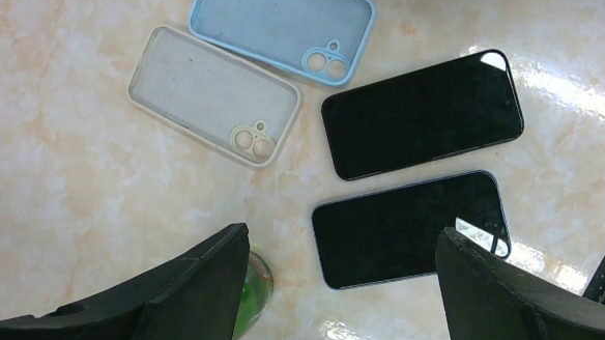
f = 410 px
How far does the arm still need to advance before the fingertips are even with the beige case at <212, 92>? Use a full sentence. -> Along where the gripper points, the separation between its tips and the beige case at <212, 92> is 20.4 centimeters.
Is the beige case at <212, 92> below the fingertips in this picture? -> No.
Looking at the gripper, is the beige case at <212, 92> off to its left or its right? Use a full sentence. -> To reach the beige case at <212, 92>, the hand has to go left.
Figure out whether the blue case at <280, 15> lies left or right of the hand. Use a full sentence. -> In this image, the blue case at <280, 15> sits on the gripper's left.
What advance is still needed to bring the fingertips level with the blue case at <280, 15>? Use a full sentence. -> Projected onto the approach axis, the distance from the fingertips to the blue case at <280, 15> comes to 24.3 centimeters.
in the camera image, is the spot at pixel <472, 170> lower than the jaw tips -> No.
